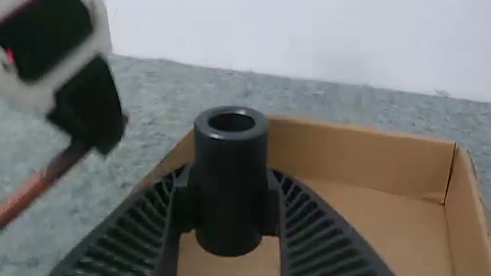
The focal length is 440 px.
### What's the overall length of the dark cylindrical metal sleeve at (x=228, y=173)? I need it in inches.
about 1.5 inches

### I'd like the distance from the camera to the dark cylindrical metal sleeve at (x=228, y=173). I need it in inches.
about 4.1 inches

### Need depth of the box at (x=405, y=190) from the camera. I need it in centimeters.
about 27.6 centimeters

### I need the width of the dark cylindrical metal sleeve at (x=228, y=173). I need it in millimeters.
about 19 millimeters

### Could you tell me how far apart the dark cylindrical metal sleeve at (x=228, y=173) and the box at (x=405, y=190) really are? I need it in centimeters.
about 20.2 centimeters

